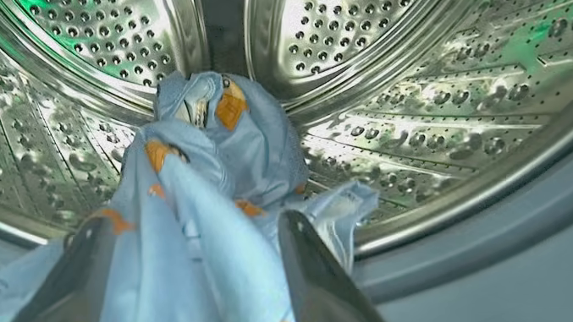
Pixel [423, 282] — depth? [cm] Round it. 19 cm
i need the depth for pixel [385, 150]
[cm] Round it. 40 cm
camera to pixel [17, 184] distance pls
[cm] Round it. 31 cm
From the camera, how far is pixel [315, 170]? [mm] 438 mm
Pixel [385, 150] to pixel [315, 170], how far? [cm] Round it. 7 cm
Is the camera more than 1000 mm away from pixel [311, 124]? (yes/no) no
